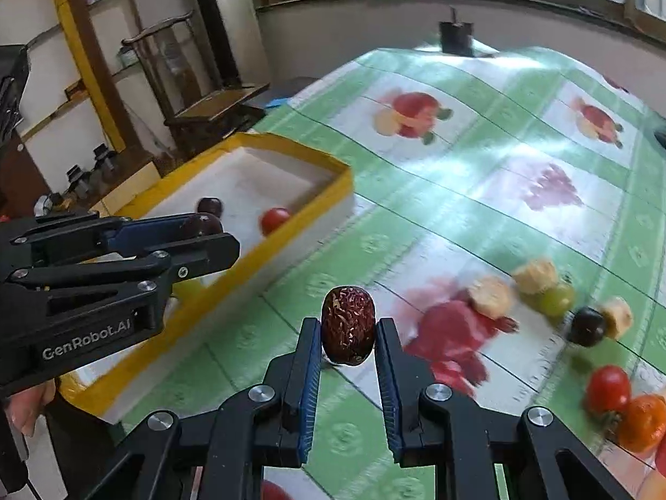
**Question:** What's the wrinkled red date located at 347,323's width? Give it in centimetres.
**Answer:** 1.9

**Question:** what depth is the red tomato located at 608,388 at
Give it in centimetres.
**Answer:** 13.3

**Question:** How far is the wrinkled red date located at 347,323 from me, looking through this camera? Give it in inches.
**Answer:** 4.5

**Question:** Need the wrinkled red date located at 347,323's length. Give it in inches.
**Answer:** 1.2

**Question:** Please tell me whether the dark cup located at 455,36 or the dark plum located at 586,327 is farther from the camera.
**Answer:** dark cup

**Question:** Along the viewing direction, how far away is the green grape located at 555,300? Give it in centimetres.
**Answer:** 19.0

